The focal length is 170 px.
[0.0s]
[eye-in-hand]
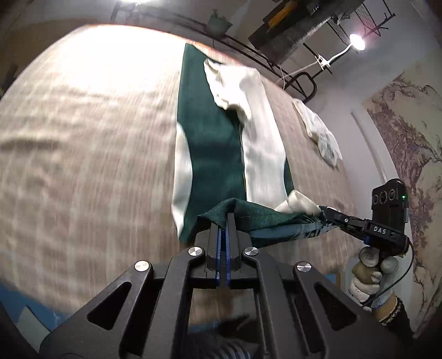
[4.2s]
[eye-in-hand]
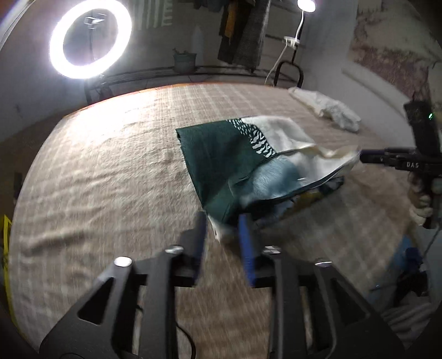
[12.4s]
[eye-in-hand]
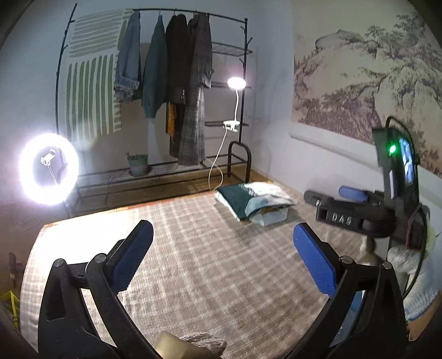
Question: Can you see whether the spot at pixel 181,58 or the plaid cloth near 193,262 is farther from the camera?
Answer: the spot at pixel 181,58

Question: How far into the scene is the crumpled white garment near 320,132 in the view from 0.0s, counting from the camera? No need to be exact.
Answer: 493 millimeters

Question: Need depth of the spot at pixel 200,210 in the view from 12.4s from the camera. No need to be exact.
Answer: 597 millimeters

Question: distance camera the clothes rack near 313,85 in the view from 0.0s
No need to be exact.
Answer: 1029 millimeters

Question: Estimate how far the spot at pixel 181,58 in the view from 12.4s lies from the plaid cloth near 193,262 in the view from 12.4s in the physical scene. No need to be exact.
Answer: 960 millimeters

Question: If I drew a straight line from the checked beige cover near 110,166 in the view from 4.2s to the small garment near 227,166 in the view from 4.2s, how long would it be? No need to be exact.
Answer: 181 millimeters

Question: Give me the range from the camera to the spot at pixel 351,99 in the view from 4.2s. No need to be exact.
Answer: 929 millimeters

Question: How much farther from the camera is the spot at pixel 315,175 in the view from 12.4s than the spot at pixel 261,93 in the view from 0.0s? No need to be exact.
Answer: 711 millimeters

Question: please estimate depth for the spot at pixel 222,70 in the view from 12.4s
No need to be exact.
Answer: 1399 millimeters

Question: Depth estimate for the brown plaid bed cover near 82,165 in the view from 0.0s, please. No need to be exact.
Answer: 148 millimeters

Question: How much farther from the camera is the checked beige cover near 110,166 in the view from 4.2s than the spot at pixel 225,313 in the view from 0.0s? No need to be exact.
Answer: 66 millimeters

